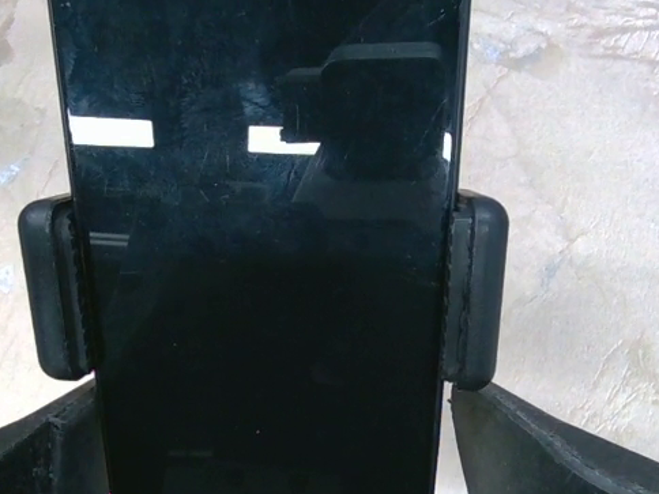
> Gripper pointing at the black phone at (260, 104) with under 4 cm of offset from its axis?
No.
